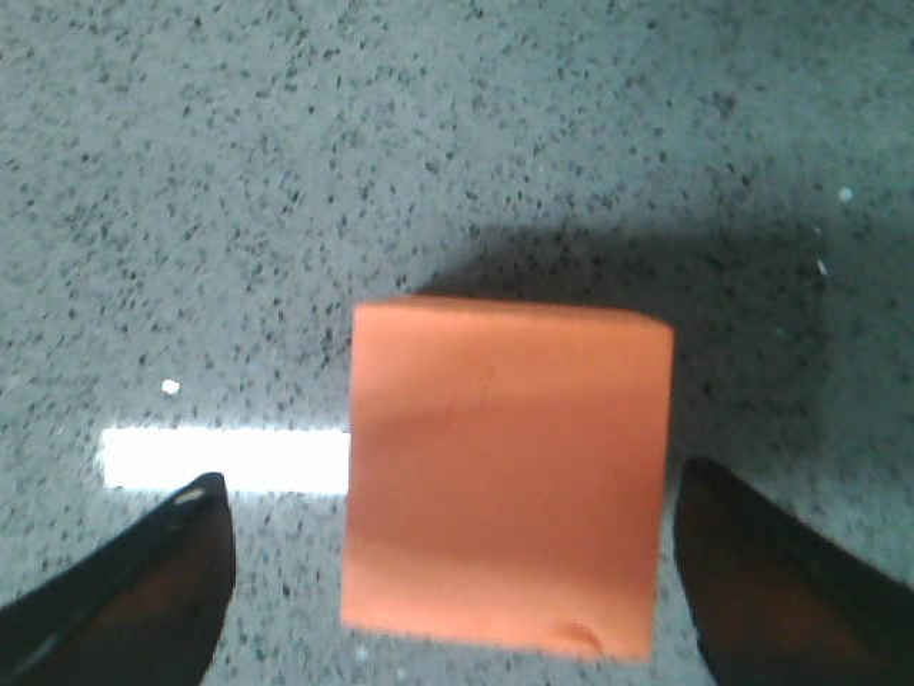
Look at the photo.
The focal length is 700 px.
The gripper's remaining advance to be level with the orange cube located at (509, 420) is 20 mm.
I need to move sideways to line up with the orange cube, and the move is 8 mm right.
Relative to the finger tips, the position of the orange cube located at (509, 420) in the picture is higher.
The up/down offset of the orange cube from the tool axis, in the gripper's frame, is 8 mm up.
